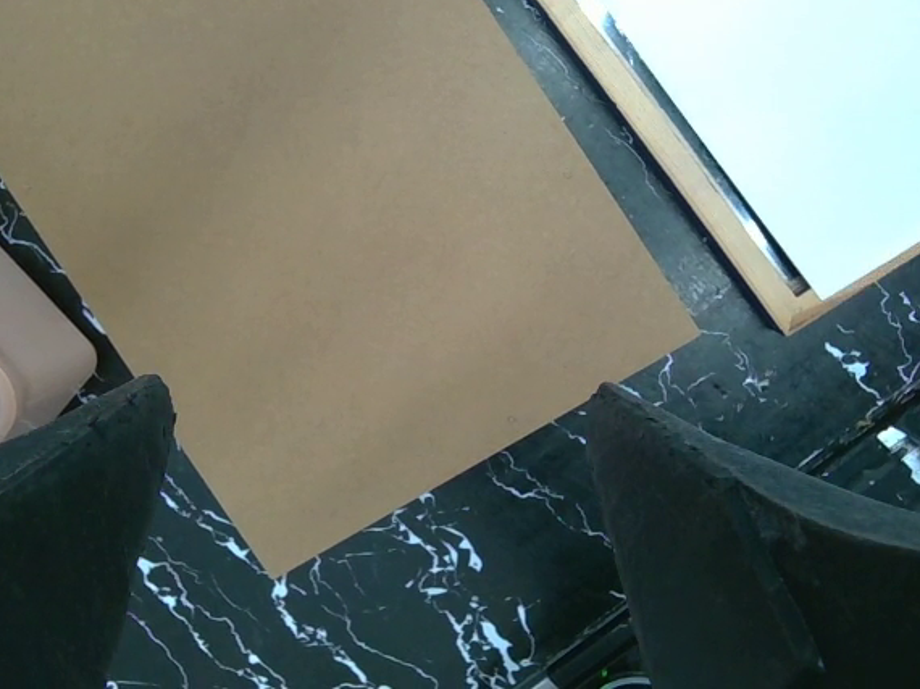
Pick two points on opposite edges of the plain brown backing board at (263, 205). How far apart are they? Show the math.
Real size ≈ 29.8 cm
Endpoints: (98, 316), (507, 42)
Apparent size = sqrt((507 - 98)^2 + (316 - 42)^2) = 492 px
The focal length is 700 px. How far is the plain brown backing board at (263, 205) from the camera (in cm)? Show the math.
Distance = focal length * real size / apparent size = 700 * 29.8 / 492 = 42.4 cm
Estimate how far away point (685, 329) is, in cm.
38.0
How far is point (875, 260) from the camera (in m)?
0.361
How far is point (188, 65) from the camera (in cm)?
41.0
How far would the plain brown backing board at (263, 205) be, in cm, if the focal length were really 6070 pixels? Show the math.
Distance = focal length * real size / apparent size = 6070 * 29.8 / 492 = 367.7 cm
